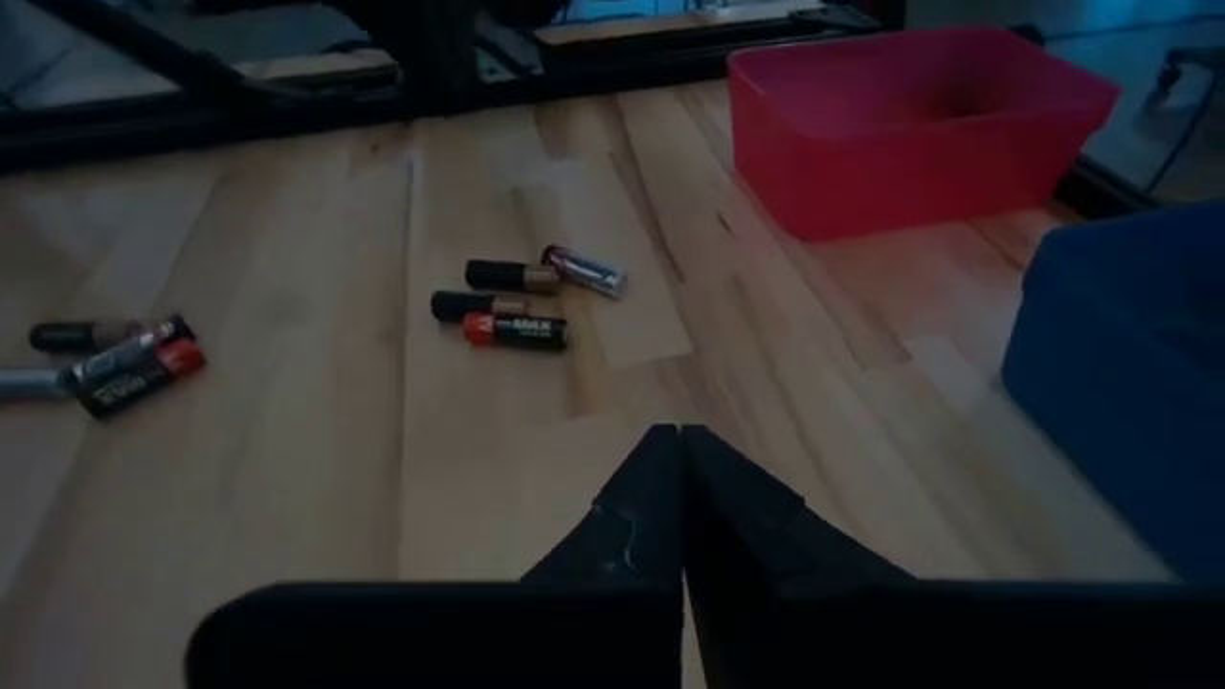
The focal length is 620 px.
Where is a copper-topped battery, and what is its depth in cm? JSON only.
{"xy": [508, 276], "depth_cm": 32.3}
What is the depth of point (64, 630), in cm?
20.8
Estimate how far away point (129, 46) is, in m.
0.412
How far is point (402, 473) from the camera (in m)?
0.248
